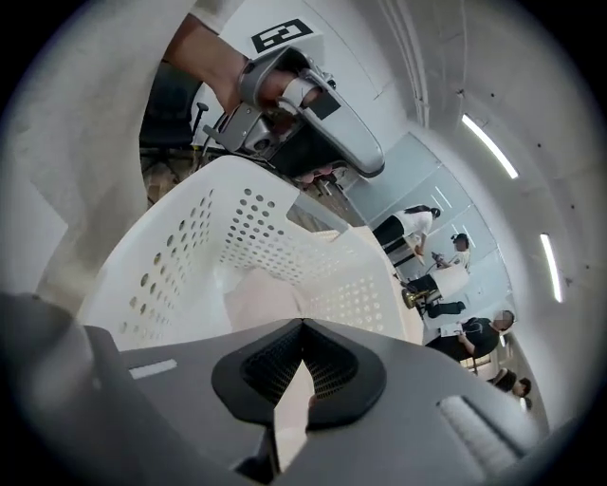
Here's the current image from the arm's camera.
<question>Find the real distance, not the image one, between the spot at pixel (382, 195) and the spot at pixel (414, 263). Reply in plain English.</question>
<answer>Straight-line distance, the spot at pixel (382, 195) to the spot at pixel (414, 263): 1.74 m.</answer>
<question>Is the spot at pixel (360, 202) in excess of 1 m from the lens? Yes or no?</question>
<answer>yes</answer>
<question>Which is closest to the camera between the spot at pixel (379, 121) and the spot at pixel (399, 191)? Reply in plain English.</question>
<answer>In the comparison between the spot at pixel (379, 121) and the spot at pixel (399, 191), the closer to the camera is the spot at pixel (379, 121).</answer>
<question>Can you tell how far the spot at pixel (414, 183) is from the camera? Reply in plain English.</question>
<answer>By my estimate, the spot at pixel (414, 183) is 2.52 m from the camera.</answer>
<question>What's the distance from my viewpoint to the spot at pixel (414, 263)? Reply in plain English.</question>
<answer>The spot at pixel (414, 263) sits 2.74 m from the camera.</answer>
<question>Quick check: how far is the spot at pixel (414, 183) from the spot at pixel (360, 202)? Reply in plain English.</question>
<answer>The spot at pixel (360, 202) lies at a distance from the spot at pixel (414, 183) of about 1.33 m.</answer>
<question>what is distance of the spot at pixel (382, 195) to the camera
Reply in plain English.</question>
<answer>The distance from the camera to the spot at pixel (382, 195) is 3.02 m.</answer>
